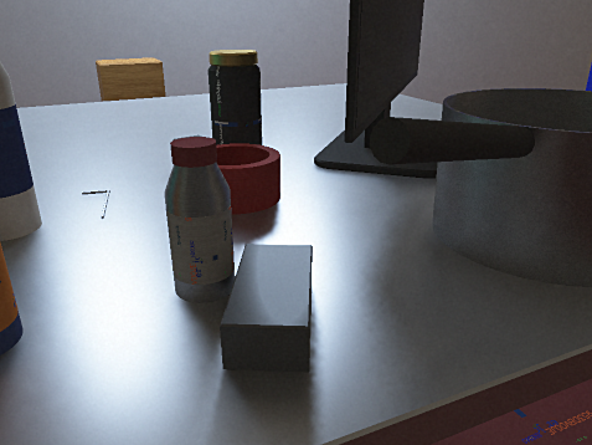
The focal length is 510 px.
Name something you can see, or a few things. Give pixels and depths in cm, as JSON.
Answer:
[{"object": "pot", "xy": [554, 180], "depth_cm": 35.5}, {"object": "jar", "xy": [235, 97], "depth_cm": 59.9}]

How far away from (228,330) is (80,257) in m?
0.206

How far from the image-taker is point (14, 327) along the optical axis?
312mm

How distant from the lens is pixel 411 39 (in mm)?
774

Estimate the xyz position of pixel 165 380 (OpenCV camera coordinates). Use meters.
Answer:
(-0.073, 0.089, 0.283)

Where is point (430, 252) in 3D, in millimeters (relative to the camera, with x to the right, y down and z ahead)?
(114, 26, 431)

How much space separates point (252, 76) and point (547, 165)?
360mm

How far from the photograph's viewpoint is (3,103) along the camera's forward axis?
0.424m

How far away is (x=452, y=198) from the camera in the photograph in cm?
42.5

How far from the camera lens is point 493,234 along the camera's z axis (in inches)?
15.56

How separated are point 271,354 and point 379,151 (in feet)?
0.423

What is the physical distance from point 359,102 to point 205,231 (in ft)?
0.712

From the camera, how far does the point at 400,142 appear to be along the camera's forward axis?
23.3cm

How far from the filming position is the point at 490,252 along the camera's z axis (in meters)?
0.402

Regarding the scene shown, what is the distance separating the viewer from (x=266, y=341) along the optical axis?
0.282 m
